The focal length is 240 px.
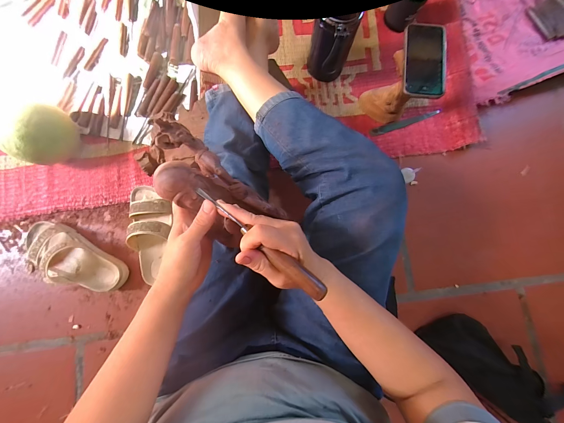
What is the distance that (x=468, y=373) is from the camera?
49.7 centimetres

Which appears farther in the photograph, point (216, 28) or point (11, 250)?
point (11, 250)

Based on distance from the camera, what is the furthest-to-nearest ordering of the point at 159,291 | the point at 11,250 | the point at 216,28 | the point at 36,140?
the point at 11,250 > the point at 36,140 > the point at 216,28 > the point at 159,291

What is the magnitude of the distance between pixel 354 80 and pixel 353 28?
0.150 metres

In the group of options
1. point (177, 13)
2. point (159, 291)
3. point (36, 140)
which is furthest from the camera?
point (177, 13)

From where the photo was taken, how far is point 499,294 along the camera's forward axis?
58.3 centimetres

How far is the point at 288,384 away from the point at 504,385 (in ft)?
1.600

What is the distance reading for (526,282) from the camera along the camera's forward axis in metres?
0.576

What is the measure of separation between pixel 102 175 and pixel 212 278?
43.5 centimetres

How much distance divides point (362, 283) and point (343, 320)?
0.059 meters

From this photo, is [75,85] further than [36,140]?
Yes

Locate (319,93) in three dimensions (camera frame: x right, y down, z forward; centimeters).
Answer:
(9.8, -31.2, 63.3)

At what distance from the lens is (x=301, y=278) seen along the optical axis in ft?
0.793

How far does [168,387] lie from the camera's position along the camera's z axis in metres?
0.327

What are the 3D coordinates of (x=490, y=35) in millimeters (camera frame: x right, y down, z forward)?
(583, -493, 671)

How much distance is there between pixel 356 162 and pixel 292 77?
0.437 meters

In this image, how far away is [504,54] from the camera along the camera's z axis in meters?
0.639

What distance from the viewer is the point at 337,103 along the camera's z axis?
63.1 cm

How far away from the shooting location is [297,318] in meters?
0.353

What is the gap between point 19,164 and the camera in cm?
57.3

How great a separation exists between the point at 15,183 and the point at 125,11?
20.15 inches

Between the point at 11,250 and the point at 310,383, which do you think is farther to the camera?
the point at 11,250

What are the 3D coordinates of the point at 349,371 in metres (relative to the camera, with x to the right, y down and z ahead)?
(0.096, 0.229, 0.344)
